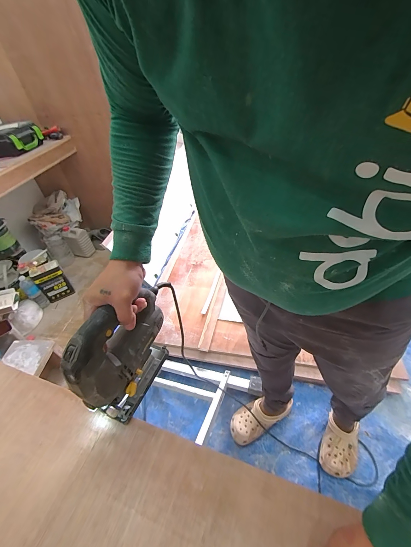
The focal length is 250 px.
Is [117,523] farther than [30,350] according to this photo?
No

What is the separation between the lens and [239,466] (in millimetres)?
386

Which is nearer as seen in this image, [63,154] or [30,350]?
[30,350]

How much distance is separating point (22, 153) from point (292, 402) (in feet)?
6.520

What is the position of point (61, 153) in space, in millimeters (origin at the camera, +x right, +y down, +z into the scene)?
(-986, -822, 1714)

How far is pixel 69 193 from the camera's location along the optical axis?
2102mm

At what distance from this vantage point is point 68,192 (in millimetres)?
2092

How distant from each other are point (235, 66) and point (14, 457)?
0.620 meters

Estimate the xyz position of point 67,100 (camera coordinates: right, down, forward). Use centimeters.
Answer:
(-88.1, -110.7, 160.1)

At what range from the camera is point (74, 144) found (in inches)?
69.37

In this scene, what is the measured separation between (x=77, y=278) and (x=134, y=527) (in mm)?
1818

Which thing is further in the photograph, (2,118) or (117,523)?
(2,118)

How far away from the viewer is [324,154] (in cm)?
17.4

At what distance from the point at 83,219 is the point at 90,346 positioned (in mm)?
2152

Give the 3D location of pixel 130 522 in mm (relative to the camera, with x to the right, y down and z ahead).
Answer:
(-104, 350, 350)

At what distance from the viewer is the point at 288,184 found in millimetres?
223

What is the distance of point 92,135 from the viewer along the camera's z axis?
5.582 ft

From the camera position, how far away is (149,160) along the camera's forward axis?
38.3 centimetres

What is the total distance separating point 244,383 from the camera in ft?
3.685

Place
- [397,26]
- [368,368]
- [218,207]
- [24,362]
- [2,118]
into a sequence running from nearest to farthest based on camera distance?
[397,26] < [218,207] < [368,368] < [24,362] < [2,118]

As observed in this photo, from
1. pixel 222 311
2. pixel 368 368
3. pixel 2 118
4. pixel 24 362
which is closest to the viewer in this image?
pixel 368 368

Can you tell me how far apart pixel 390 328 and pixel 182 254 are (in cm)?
152.6

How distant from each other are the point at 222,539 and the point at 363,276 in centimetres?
38.3
